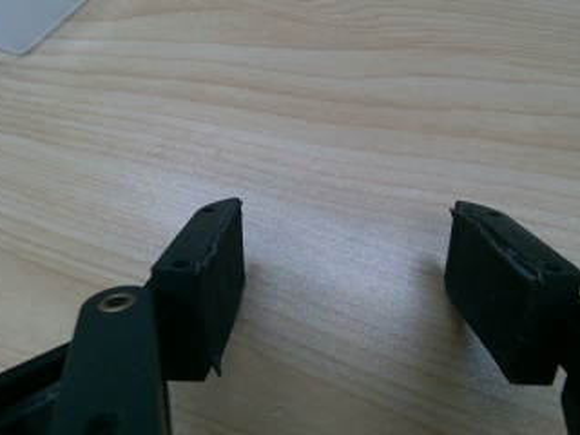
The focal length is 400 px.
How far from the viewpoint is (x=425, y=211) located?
118 mm

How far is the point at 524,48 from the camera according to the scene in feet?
0.495

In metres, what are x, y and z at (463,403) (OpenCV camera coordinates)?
(0.042, 0.045, 0.092)

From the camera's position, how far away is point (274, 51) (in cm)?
15.5

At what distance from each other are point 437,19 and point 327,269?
0.122m

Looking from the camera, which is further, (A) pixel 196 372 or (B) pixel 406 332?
(B) pixel 406 332

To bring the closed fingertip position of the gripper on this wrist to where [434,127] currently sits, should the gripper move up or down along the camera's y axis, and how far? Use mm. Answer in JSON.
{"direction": "up", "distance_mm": 37}

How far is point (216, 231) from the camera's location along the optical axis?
3.09 inches

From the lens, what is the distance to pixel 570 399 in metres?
0.064

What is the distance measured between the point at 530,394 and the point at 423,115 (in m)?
0.091

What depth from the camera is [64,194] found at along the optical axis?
0.415 ft

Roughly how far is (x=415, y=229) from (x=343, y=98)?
56mm

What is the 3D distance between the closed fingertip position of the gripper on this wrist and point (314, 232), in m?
0.009

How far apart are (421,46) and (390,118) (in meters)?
0.042

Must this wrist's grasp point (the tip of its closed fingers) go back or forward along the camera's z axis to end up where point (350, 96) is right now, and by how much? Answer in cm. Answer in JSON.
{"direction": "forward", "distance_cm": 3.0}

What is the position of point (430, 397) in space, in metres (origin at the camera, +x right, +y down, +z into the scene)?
(0.034, 0.044, 0.093)

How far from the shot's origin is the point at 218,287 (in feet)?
0.249

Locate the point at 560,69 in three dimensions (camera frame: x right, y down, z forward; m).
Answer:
(0.104, -0.057, 0.144)

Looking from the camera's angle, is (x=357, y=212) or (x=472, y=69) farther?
(x=472, y=69)

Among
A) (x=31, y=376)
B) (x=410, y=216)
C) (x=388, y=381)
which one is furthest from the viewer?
(x=410, y=216)

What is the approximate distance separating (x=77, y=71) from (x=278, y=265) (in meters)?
0.111

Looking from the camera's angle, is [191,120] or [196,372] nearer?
[196,372]

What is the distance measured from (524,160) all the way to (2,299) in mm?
161

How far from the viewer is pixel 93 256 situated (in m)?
0.116

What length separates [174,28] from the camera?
0.163m

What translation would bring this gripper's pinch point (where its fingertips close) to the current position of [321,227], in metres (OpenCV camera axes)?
(-0.006, -0.003, 0.005)

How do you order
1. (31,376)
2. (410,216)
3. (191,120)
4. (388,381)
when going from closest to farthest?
(31,376) < (388,381) < (410,216) < (191,120)
